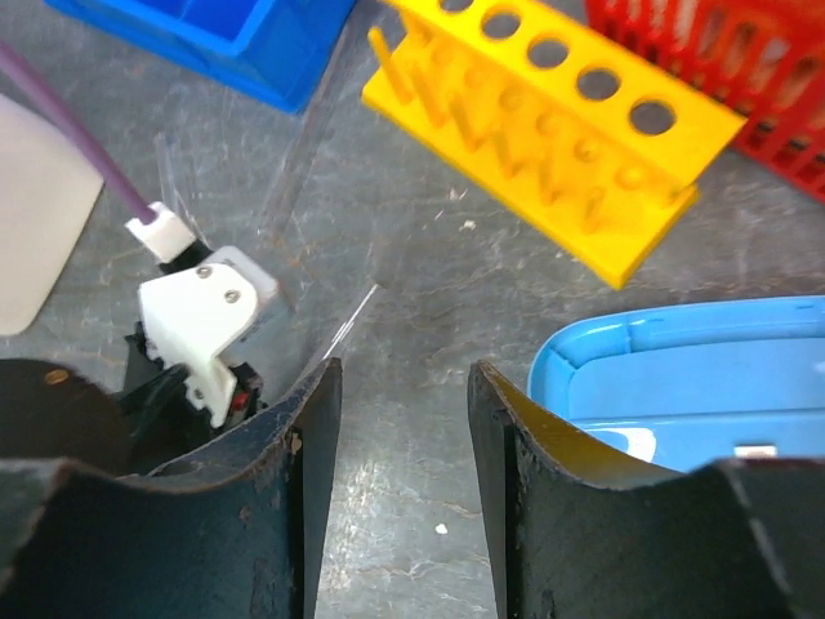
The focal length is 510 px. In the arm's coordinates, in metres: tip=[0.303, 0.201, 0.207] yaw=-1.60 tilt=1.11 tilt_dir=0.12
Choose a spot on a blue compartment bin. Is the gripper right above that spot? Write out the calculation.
Blue compartment bin: at (267, 48)
Spot straight below the gripper: (490, 393)
Offset right in the picture ≈ -0.130 m
Offset up in the picture ≈ 0.232 m
Picture right, in the arm's axes = (cos(yaw), sin(yaw)) = (cos(-1.60), sin(-1.60)) = (-0.029, -1.000)
Picture up, in the arm's axes = (-sin(yaw), cos(yaw)) = (1.000, -0.029)
Move = offset right × picture right + offset up × picture up = -0.130 × (-0.029, -1.000) + 0.232 × (1.000, -0.029) = (0.236, 0.123) m
New position = tip + move = (0.303, 0.201) + (0.236, 0.123) = (0.539, 0.324) m
Distance to move = √(0.236² + 0.123²) = 0.266 m
Lined up (within 0.02 m)? 0.266 ≥ 0.02, so no
